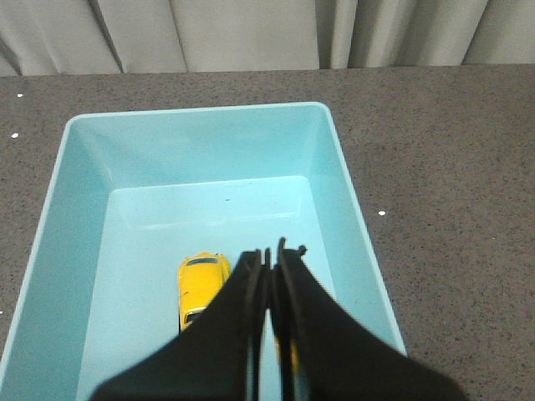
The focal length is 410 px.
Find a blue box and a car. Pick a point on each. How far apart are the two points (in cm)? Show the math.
Blue box: pixel (151, 188), depth ≈ 45.0 cm
Car: pixel (203, 271), depth ≈ 34.7 cm
Gap in the image plane ≈ 10.0 cm
Depth gap = 45.0 − 34.7 = 10.3 cm
Distance = √(gap in the image plane² + depth gap²) = √(10.0² + 10.3²) = 14.4 cm
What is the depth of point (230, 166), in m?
0.441
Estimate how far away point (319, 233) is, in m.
0.421
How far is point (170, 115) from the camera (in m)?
0.381
